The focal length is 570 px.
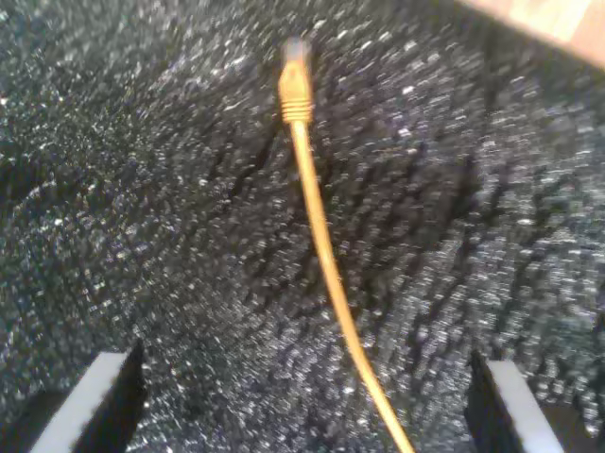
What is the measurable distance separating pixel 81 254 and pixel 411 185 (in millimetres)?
159

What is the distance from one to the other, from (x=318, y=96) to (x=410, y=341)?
0.126 metres

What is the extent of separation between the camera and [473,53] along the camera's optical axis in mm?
270

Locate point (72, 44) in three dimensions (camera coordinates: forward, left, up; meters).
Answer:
(0.264, 0.108, 0.082)

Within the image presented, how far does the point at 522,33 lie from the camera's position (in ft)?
0.888

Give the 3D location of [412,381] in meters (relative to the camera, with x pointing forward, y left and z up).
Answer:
(0.284, -0.051, -0.077)

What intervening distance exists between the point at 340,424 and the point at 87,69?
20.7 cm

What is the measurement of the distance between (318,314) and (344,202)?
0.184 ft

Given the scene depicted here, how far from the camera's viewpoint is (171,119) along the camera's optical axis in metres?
0.268

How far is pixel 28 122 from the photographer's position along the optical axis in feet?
0.877

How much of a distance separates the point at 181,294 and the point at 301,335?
0.061 metres

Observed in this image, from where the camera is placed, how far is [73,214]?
27.1cm

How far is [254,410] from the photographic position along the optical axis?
11.09 inches

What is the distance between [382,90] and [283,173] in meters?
0.060

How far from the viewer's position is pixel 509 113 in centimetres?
27.1

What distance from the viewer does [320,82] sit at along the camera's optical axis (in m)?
0.269

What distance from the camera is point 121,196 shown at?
0.888 feet

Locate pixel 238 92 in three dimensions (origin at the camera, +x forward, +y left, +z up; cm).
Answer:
(26.8, 3.3, 6.2)
